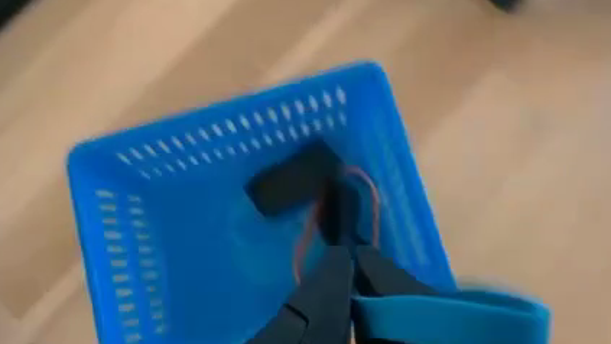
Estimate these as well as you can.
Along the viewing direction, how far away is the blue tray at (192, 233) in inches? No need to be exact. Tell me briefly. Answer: Roughly 10 inches.
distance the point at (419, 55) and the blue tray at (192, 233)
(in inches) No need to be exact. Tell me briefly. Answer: Estimated: 7 inches.
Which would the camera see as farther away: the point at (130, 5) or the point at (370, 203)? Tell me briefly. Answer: The point at (130, 5), I'd say.
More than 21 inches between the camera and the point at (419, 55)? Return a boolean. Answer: False
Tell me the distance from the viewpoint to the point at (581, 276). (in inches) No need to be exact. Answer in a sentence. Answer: The camera is 10 inches from the point at (581, 276).
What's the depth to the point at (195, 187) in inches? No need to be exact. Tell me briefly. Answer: 10 inches.
